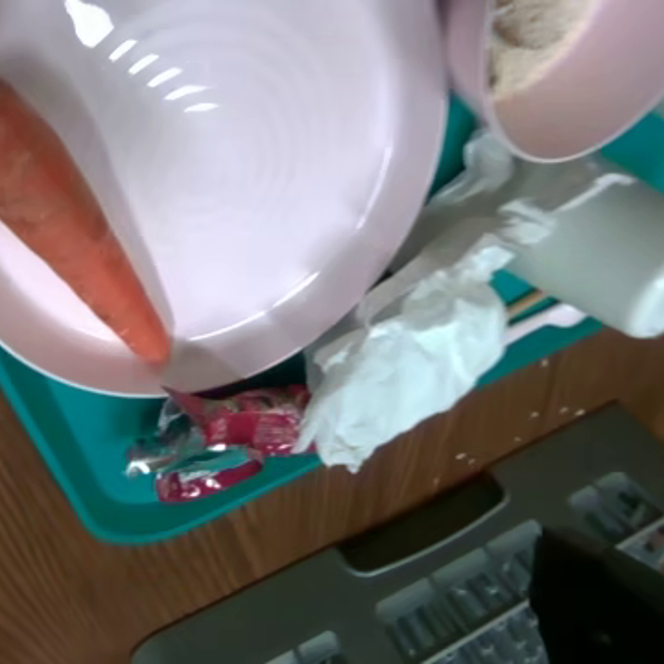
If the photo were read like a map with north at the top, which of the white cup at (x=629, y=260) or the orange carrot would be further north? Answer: The orange carrot
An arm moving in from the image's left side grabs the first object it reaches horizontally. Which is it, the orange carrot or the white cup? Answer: The orange carrot
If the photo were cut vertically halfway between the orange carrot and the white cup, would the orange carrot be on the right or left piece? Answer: Left
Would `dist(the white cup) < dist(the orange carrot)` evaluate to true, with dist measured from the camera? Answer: No
